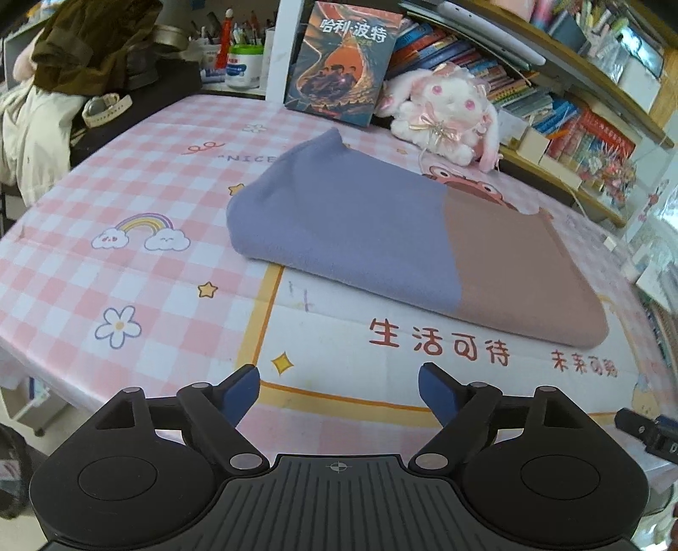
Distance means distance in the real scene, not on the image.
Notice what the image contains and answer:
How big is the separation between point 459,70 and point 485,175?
7.85 inches

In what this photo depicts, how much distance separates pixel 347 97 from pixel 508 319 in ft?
1.42

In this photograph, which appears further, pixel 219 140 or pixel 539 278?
pixel 219 140

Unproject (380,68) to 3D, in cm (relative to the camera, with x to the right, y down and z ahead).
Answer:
(6.6, -37.0, 42.4)

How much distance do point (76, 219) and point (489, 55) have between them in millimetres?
722

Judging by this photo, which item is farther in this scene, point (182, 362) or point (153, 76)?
point (153, 76)

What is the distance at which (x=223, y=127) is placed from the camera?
410mm

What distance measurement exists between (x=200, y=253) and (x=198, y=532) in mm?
239

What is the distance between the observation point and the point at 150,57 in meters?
0.37

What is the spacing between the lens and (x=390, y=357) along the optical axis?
22.2 centimetres

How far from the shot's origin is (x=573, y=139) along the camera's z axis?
516mm

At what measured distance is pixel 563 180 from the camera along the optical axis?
551 mm

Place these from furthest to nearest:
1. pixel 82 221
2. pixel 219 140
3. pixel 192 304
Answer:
pixel 219 140 > pixel 82 221 > pixel 192 304

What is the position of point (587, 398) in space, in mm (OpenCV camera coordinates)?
(248, 106, 233)

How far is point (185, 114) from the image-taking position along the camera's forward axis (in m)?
0.43

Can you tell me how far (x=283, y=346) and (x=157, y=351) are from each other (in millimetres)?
87

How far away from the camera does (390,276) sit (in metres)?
0.25

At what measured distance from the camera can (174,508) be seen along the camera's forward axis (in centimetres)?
4.2

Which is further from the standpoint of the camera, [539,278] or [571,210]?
[571,210]

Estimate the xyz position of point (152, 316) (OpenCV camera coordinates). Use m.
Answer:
(-0.134, 0.017, 0.198)

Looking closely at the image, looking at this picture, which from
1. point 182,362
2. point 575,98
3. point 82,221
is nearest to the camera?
point 182,362

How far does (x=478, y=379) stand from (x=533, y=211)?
0.40m

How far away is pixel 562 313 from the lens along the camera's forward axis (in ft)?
0.90
